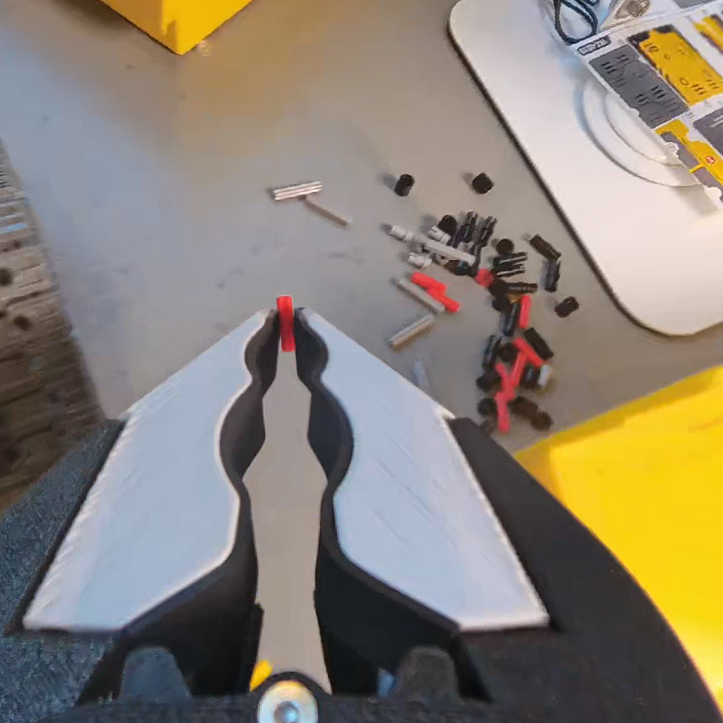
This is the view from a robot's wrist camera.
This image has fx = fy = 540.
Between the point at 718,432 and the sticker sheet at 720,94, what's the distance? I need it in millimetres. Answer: About 218 millimeters
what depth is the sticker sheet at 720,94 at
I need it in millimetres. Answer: About 345 millimeters
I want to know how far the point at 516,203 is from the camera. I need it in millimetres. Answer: About 287 millimeters
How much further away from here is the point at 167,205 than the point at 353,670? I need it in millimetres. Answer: About 46 millimeters
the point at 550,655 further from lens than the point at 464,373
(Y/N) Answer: N
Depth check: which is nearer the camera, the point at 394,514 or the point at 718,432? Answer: The point at 394,514
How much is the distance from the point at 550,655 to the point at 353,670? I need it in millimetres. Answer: About 146 millimeters
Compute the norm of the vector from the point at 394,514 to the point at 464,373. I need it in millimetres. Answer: About 170 millimeters
